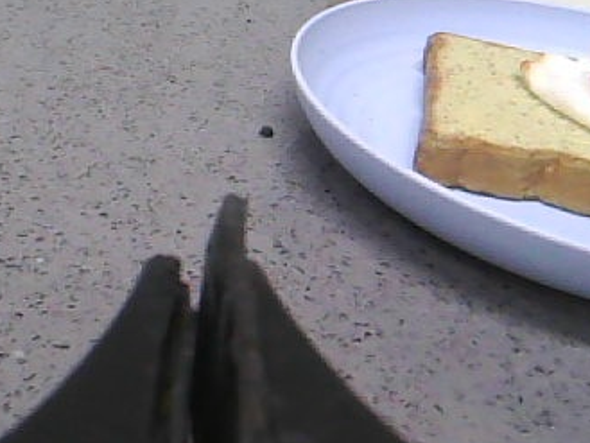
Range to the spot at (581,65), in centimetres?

About 36.2 centimeters.

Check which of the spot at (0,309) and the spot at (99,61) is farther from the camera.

The spot at (99,61).

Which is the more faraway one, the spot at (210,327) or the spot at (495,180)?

The spot at (495,180).

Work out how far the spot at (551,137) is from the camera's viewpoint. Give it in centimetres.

About 31.3 centimeters.

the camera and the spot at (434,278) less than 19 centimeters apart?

No.

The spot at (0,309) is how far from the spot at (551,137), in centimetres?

About 19.3 centimeters.

